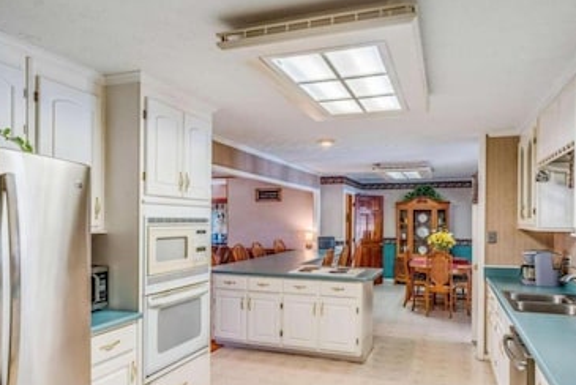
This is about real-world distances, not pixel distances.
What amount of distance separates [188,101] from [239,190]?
5596mm

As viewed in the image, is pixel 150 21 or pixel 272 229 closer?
pixel 150 21

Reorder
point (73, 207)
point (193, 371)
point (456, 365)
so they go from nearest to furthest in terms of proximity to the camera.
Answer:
point (73, 207) → point (193, 371) → point (456, 365)

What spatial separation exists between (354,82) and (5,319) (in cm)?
200

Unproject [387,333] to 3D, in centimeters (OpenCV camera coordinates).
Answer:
(126, 179, 504)

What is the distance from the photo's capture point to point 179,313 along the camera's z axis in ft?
9.73

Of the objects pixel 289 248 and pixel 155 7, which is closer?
pixel 155 7

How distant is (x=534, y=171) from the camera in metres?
3.29

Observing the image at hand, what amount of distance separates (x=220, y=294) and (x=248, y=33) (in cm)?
326

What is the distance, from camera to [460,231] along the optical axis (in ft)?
29.0

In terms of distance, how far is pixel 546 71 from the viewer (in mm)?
2505

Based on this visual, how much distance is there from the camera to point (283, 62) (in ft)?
7.14

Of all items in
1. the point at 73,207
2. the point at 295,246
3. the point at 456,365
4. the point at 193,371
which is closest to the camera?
the point at 73,207

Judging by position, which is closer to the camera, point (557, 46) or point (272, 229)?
point (557, 46)

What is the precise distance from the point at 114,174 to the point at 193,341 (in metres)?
1.35

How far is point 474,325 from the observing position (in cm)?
444

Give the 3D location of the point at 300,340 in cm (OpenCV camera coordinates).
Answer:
(14, 154, 418)

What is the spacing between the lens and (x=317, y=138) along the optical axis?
15.1 ft

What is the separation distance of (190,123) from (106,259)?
1130 millimetres

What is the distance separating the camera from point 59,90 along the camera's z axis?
2.51 m

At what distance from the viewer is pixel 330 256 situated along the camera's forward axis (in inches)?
232

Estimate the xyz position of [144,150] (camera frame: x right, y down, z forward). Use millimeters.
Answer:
(-901, -250, 2729)

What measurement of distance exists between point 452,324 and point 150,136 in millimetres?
4657
